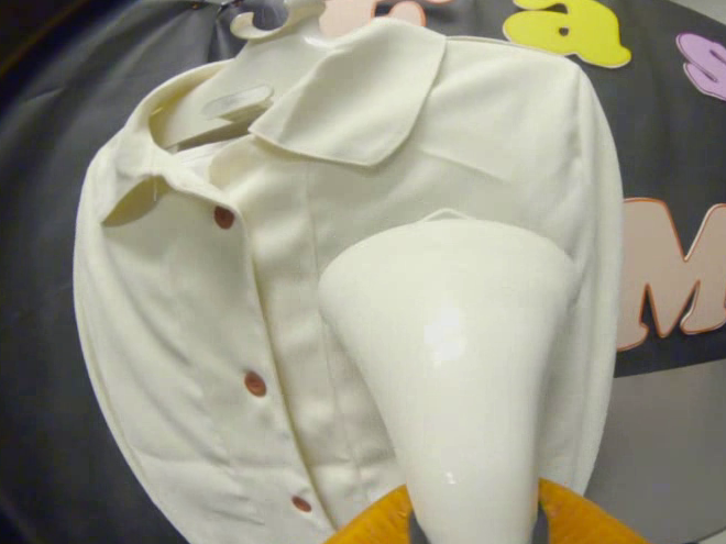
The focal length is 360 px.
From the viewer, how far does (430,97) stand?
162mm

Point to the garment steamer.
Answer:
(459, 382)

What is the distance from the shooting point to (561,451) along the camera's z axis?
16.2 cm

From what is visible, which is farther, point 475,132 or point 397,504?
point 475,132

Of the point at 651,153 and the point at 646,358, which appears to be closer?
the point at 651,153

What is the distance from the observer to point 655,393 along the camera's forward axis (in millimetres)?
330

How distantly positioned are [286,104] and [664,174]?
0.602 metres

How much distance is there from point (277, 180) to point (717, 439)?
0.488 metres

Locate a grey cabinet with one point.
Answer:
(716,439)

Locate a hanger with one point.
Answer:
(281, 56)

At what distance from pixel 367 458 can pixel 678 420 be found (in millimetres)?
376

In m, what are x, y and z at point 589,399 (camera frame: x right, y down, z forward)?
(0.130, 0.085, 0.168)

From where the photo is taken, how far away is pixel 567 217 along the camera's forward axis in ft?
0.495

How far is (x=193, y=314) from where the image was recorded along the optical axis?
0.641 feet

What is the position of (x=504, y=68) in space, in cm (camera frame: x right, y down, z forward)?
(6.4, -13.7, 16.3)

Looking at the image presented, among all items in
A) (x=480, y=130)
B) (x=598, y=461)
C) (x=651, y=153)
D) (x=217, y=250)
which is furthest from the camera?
(x=651, y=153)

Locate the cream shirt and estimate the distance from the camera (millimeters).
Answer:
(213, 326), 192 millimeters

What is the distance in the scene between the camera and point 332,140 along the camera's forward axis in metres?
0.165

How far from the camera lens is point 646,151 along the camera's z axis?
1.425 ft

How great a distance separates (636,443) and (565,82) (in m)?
0.391

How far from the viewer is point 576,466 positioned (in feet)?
0.546
